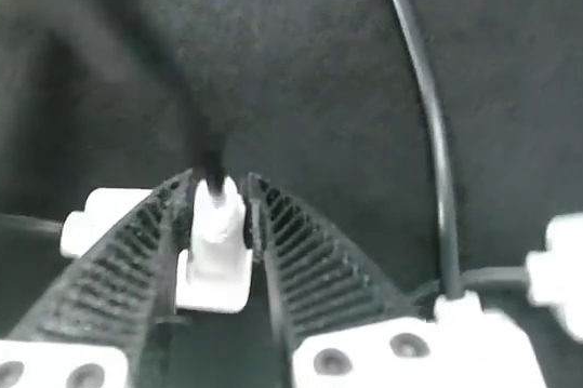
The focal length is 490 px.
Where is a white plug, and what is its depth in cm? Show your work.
Pixel: (568, 272)
Opposite edges: (566, 215), (566, 330)
Apparent span = 330 − 215 = 115 px
Actual span ≈ 3.1 cm
Distance = focal length × actual span ÷ apparent span = 490 × 3.1 ÷ 115 = 13.2 cm
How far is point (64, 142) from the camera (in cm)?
16.0
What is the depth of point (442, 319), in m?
0.136
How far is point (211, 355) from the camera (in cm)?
15.2
